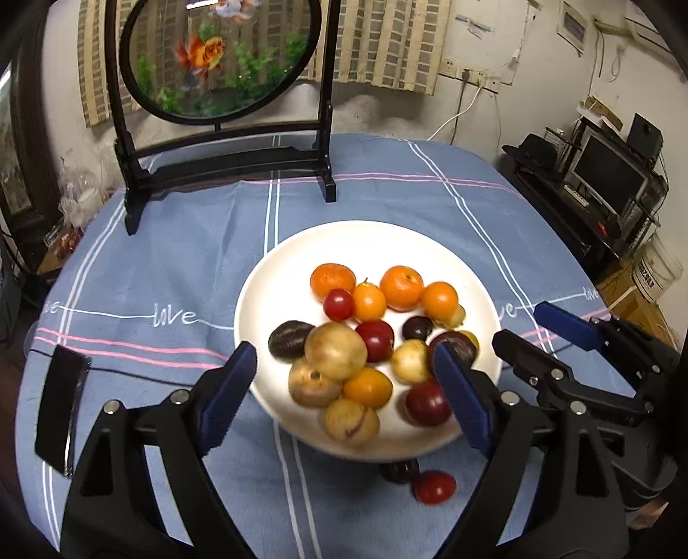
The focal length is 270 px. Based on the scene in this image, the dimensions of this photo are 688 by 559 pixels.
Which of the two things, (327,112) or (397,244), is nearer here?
(397,244)

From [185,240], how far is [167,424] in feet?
1.020

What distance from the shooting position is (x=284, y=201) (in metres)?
0.393

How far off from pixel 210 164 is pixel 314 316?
31.0cm

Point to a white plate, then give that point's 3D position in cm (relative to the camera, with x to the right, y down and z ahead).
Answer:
(275, 266), at (-7.0, -0.6, 26.5)

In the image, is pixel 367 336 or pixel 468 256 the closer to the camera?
pixel 367 336

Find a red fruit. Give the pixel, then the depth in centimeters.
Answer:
(434,486), 14.2 centimeters

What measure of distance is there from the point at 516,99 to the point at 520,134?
0.200 meters

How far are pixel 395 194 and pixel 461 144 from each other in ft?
3.050

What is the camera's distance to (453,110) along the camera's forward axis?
0.933 meters

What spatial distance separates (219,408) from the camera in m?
0.074

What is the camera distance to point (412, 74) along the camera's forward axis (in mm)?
729

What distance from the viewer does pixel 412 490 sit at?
15.5 centimetres

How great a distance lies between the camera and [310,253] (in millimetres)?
290

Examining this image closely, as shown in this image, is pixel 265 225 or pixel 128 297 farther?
pixel 265 225

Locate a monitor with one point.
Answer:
(611,172)

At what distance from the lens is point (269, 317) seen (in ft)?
0.795

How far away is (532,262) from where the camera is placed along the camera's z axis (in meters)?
0.336

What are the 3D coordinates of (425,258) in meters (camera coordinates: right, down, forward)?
(0.097, -0.017, 0.300)

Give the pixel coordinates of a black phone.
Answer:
(60,408)

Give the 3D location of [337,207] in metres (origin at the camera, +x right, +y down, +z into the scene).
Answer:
(-0.009, -0.098, 0.392)

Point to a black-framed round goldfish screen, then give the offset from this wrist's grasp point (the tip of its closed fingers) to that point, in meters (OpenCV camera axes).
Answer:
(224, 167), offset (-0.195, -0.207, 0.247)
